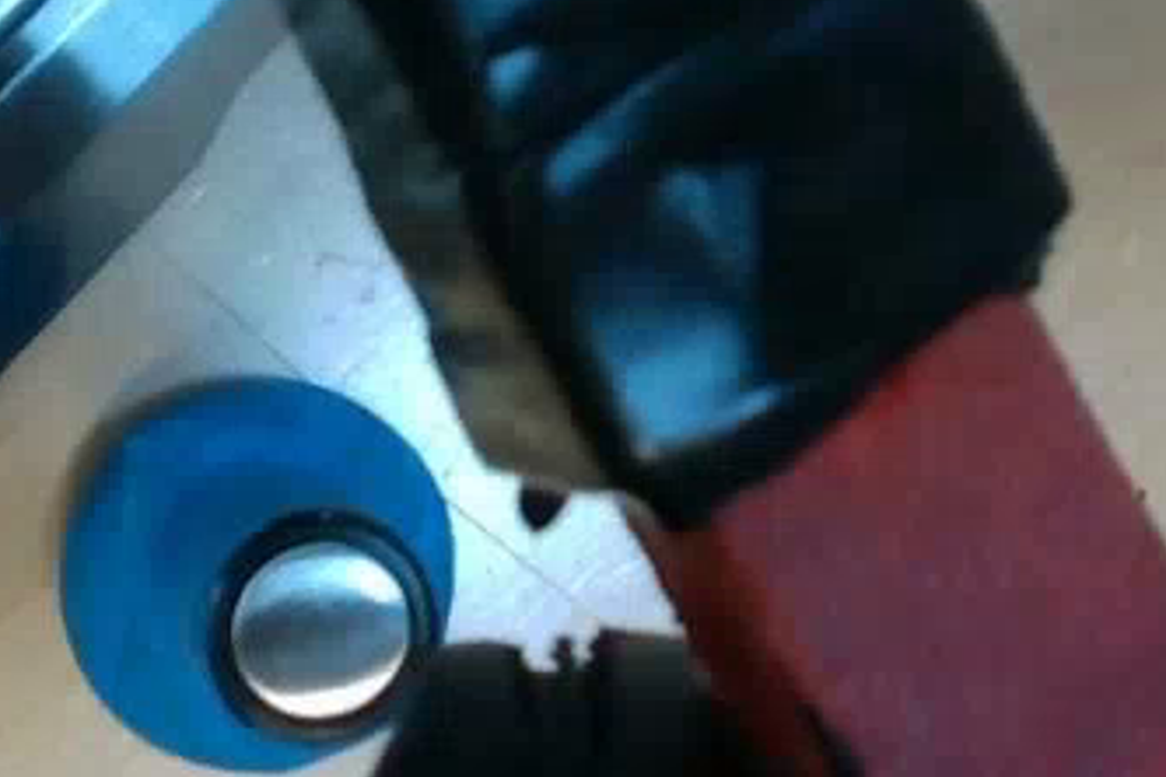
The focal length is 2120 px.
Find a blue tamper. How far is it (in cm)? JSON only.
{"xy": [250, 586], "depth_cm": 20.8}
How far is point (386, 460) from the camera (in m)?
0.269
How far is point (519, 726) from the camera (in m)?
0.100
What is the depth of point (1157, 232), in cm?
30.8
